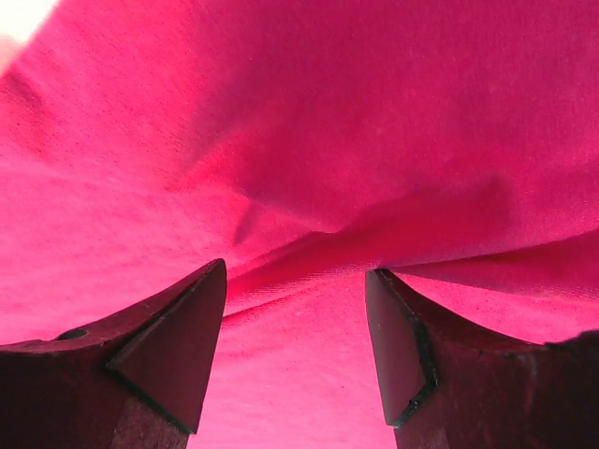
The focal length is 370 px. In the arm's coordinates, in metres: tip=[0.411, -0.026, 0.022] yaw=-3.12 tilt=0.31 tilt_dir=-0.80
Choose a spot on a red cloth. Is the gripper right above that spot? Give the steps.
Red cloth: at (311, 142)
Spot straight below the gripper: (293, 268)
Error right in the picture ≈ 0.006 m
Error up in the picture ≈ 0.054 m
Picture right, in the arm's axes = (cos(yaw), sin(yaw)) = (cos(-3.12), sin(-3.12)) = (-1.000, -0.022)
Picture up, in the arm's axes = (-sin(yaw), cos(yaw)) = (0.022, -1.000)
Move = error right · picture right + error up · picture up = 0.006 · (-1.000, -0.022) + 0.054 · (0.022, -1.000) = (-0.005, -0.054) m
Target = tip + move = (0.411, -0.026) + (-0.005, -0.054) = (0.406, -0.080) m
Distance to move = √((-0.005)² + (-0.054)²) = 0.054 m
Lined up (within 0.02 m)? 0.054 ≥ 0.02, so no
